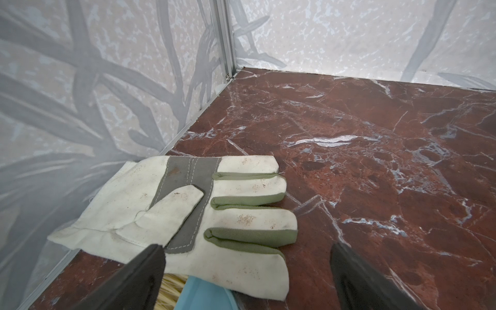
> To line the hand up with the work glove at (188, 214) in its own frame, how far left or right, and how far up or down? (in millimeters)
Left 63 mm / down 51 mm
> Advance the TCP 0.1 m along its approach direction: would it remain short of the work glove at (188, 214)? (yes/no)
No
